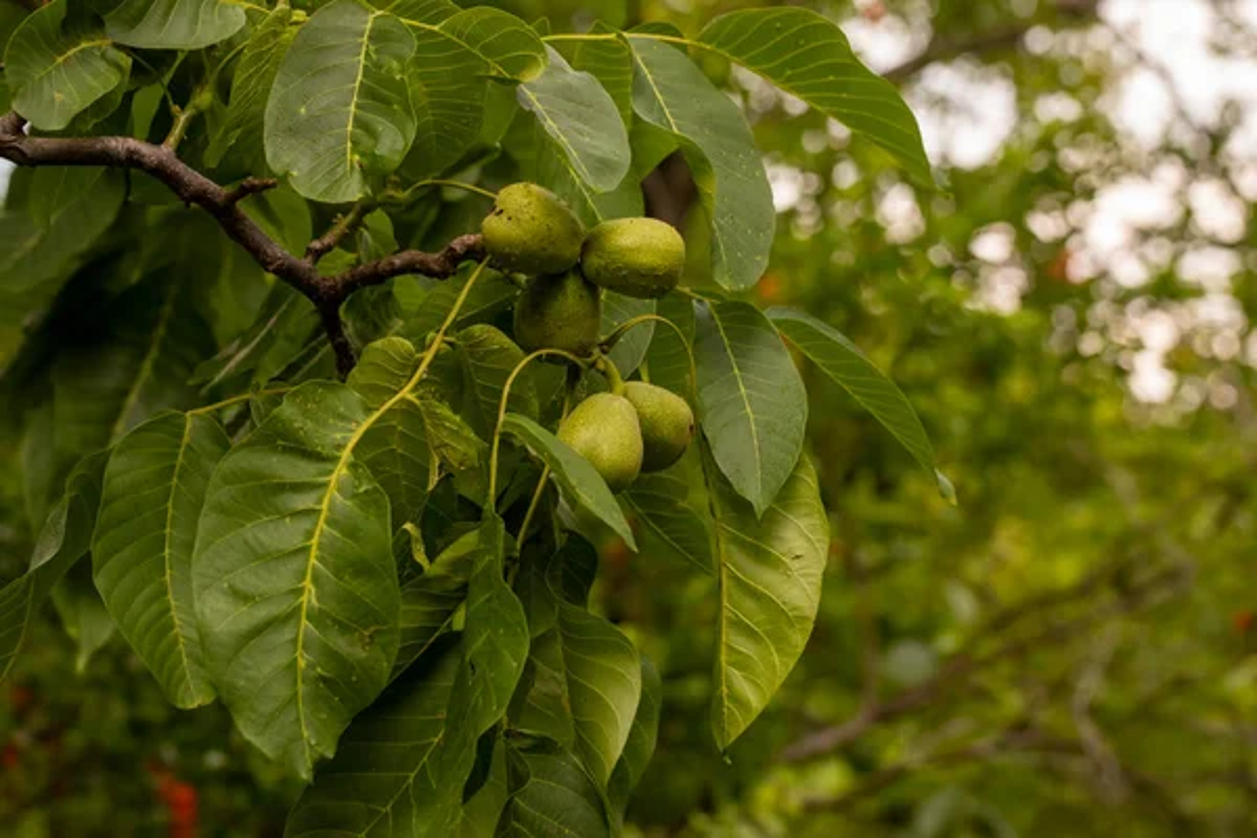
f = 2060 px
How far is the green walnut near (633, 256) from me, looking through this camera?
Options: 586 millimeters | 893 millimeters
893 millimeters
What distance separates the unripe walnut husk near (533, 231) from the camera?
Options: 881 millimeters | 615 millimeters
881 millimeters
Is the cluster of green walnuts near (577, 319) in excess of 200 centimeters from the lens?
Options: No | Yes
No
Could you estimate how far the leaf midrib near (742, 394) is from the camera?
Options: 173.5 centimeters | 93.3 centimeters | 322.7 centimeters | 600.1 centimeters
93.3 centimeters
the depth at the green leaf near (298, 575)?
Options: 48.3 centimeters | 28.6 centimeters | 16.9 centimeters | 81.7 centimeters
81.7 centimeters
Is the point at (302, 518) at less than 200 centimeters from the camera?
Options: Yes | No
Yes
